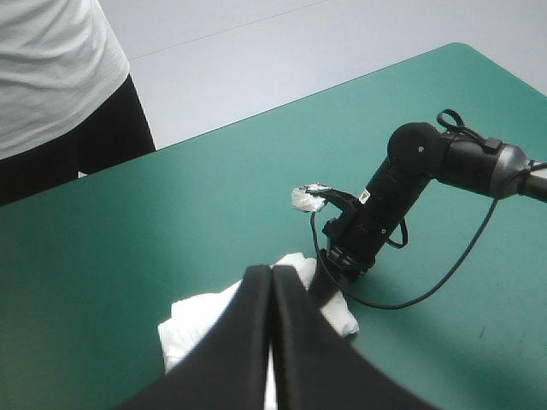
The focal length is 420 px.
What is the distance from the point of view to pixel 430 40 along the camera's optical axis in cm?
212.0

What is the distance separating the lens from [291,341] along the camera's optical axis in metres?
0.079

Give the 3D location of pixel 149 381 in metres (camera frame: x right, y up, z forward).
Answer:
(-0.142, -0.233, 0.503)

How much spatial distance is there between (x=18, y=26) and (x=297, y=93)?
1.440 metres

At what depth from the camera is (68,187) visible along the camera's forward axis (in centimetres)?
70.9

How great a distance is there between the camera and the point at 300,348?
0.076 metres

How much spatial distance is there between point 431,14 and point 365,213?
7.089ft

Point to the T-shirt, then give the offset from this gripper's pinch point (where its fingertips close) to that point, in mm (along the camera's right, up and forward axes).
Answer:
[192,328], offset (-99, -150, 412)

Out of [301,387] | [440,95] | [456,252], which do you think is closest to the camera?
[301,387]

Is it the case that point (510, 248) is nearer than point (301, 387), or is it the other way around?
point (301, 387)

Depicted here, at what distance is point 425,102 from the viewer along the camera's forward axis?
80.9 centimetres

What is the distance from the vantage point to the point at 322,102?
0.825 metres

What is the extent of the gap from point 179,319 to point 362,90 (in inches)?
21.99

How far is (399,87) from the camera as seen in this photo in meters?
0.843

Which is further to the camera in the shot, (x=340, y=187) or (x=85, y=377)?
(x=340, y=187)

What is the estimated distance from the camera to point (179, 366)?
69 millimetres

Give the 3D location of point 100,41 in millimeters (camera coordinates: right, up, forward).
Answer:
(-264, 223, 664)

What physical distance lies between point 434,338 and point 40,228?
58.1cm
